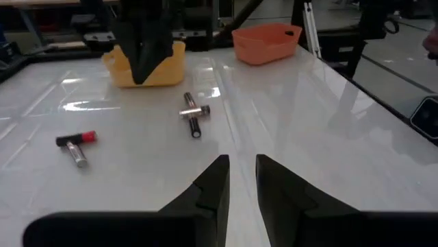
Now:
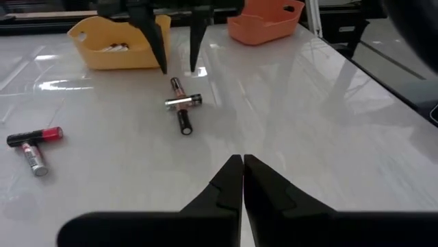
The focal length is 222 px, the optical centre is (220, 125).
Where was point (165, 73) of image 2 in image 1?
[180, 89]
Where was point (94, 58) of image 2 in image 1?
[120, 78]
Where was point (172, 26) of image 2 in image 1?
[185, 51]
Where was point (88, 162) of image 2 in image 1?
[117, 158]
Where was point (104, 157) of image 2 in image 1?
[129, 154]
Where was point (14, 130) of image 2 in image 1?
[57, 133]
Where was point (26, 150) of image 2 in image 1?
[70, 147]
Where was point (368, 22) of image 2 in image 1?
[366, 42]
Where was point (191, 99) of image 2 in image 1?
[201, 109]
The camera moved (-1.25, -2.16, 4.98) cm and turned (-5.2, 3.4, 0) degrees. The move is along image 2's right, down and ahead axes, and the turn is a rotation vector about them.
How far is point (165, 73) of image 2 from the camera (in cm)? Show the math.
In image 1: (180, 89)
Lens distortion: small
Corrected for the turn = (180, 89) rotated by (5.2, -3.4, 0) degrees = (165, 67)
Parallax in y = 67 − 73 = -6 px, too small to triangulate
Depth by eye ≈ 32.5 cm
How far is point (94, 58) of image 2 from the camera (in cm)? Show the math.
In image 1: (120, 78)
Lens distortion: small
Corrected for the turn = (120, 78) rotated by (5.2, -3.4, 0) degrees = (101, 55)
Parallax in x = 101 − 94 = 7 px, too small to triangulate
Depth by eye ≈ 35.0 cm
